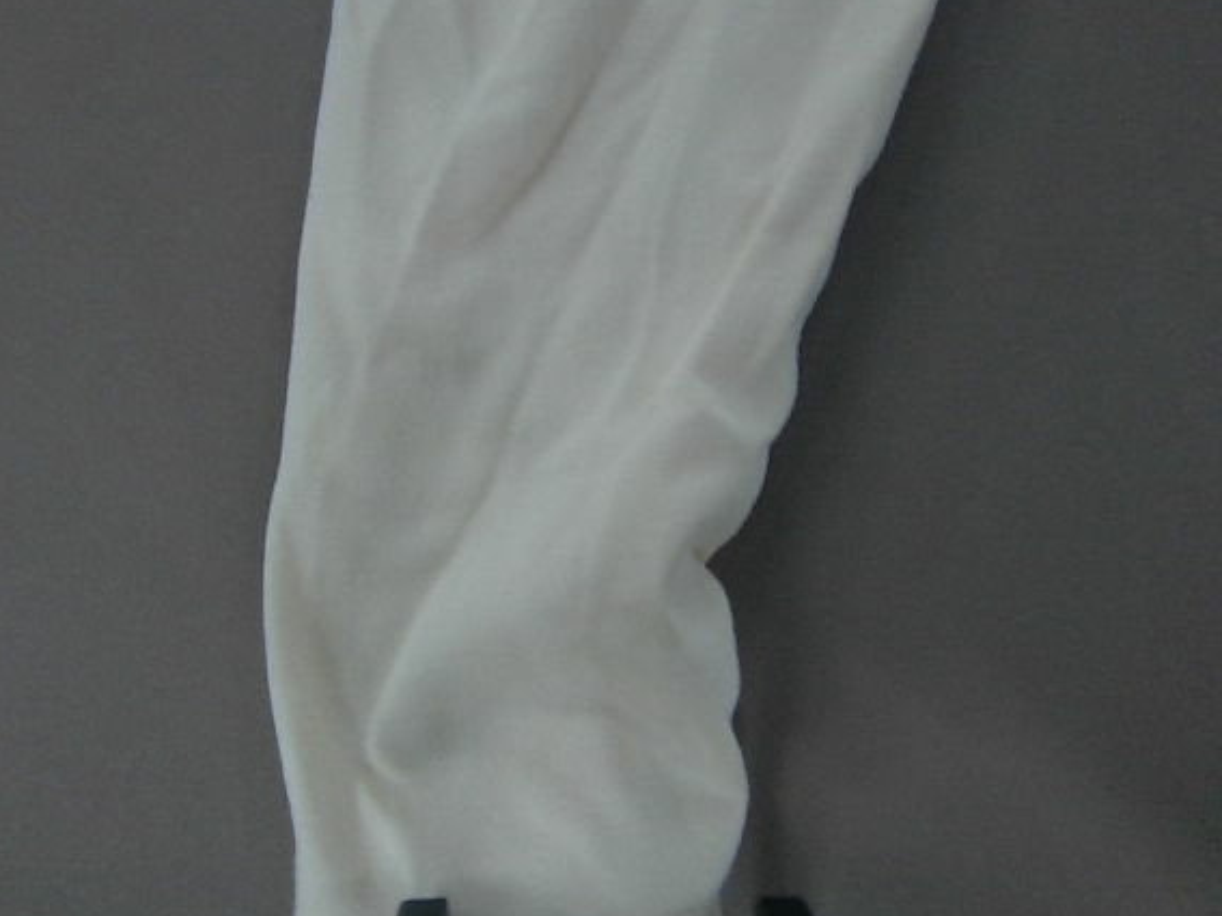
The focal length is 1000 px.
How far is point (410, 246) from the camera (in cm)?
17.2
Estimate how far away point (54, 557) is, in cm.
17.4
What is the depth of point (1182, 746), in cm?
16.3
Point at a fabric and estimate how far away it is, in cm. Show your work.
Pixel: (611, 102)
Edge pixels: (292, 360), (781, 424)
Size in the image = sqrt((781 - 292)^2 + (424 - 360)^2) = 493 px
Real size ≈ 8.2 cm
Depth = focal length * real size / size in the image = 1000 * 8.2 / 493 = 16.6 cm
